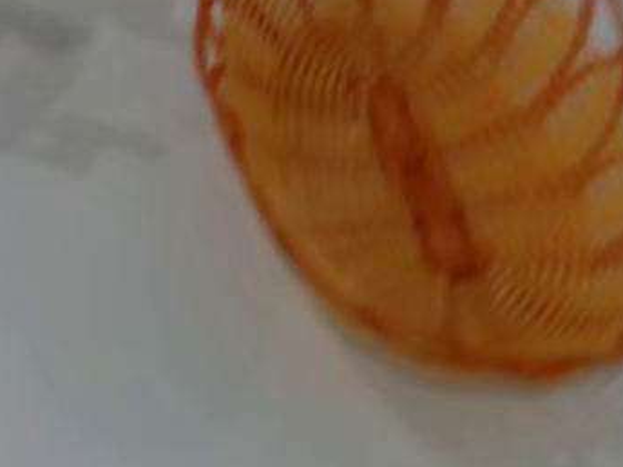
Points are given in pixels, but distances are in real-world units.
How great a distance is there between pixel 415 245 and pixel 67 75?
0.126 m

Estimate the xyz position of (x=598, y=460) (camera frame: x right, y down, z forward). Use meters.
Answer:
(0.075, 0.060, 0.288)

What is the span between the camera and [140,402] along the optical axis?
0.290 meters

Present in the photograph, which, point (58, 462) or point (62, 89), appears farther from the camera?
point (62, 89)

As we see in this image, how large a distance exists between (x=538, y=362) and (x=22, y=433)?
0.140 metres

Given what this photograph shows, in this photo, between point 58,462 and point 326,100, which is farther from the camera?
point 326,100

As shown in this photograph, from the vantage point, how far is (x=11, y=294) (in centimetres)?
30.8

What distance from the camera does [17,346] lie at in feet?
0.978

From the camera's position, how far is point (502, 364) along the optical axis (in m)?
0.299

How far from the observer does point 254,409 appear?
0.950 ft

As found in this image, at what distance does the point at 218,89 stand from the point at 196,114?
0.041 feet

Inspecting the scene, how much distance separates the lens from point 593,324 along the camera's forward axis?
309 millimetres

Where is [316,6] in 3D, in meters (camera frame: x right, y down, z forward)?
(0.001, -0.074, 0.364)

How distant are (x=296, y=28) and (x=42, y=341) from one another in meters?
0.132

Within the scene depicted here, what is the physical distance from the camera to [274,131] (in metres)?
0.341

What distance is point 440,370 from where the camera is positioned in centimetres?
29.9

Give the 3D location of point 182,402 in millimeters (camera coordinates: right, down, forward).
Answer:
(-35, 45, 290)

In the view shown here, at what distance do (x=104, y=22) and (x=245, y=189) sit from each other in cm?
8.4

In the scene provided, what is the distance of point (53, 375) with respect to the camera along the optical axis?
0.963 feet

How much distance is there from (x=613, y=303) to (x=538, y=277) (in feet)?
0.070
